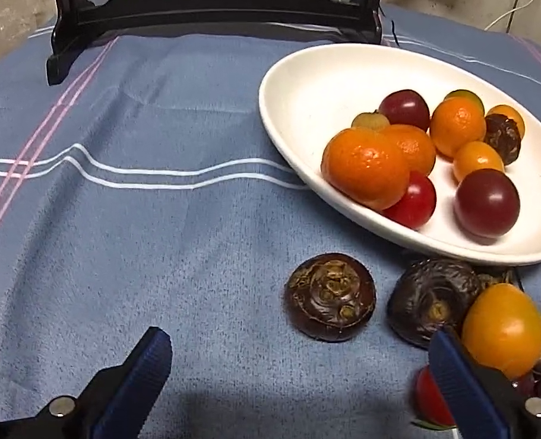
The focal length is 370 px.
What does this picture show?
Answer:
A white bowl of round, fruit-like items sits on a blue cloth with white and pink lines, with more such items lying beside it and dark gripper fingers at the bottom edge.
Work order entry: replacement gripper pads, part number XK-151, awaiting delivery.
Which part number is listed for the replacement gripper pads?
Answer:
The listed part number is XK-151.
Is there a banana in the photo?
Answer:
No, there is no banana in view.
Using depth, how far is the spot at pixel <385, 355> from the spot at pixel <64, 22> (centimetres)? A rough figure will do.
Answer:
about 43 cm
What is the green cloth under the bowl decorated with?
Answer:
The cloth is blue, with white and pink lines.
